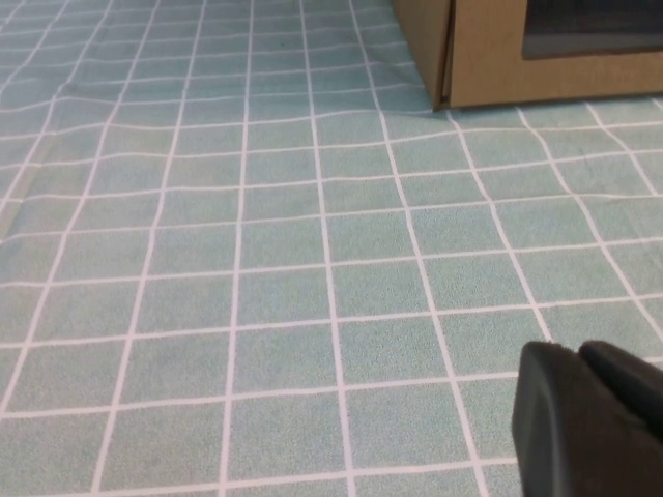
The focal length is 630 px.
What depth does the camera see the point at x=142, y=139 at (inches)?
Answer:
16.6
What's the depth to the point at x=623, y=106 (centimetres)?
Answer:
42.7
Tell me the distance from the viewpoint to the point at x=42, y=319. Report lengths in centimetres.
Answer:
30.0
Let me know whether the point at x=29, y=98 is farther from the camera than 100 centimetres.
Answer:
no
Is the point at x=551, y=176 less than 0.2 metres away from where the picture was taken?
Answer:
no
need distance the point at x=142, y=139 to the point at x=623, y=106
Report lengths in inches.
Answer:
12.8
